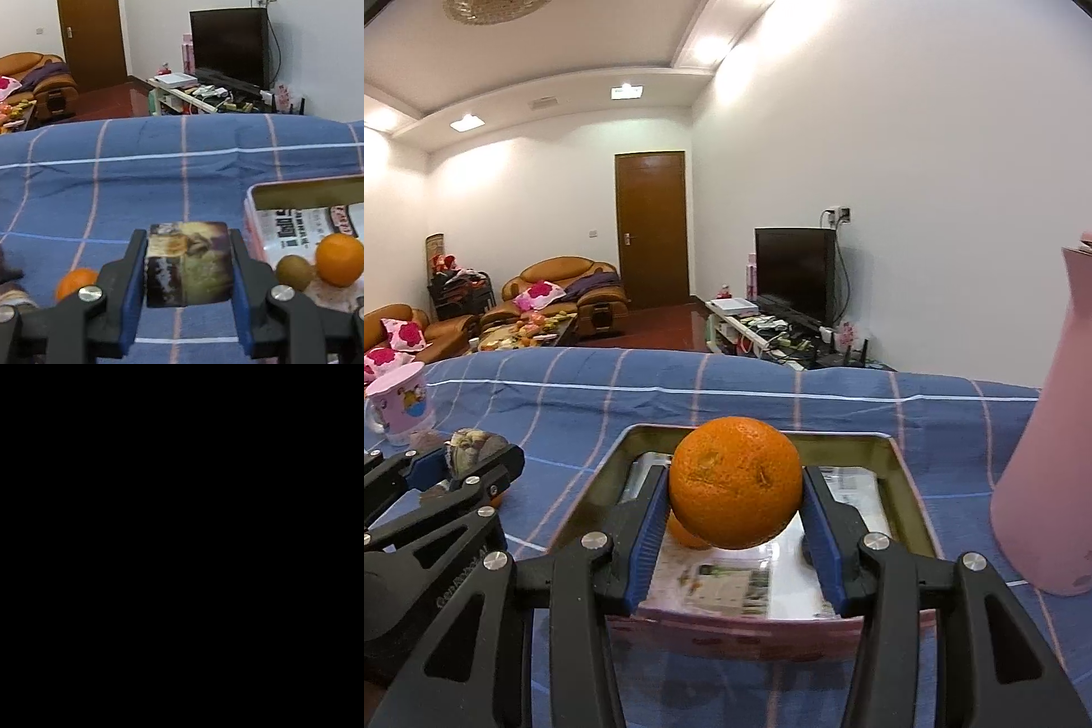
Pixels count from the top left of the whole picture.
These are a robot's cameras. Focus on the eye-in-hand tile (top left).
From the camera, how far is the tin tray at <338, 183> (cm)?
22.5 centimeters.
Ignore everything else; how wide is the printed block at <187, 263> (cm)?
2.9 centimeters.
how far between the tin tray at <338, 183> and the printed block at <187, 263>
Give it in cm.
18.6 centimeters.
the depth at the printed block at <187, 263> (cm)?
9.3 centimeters.
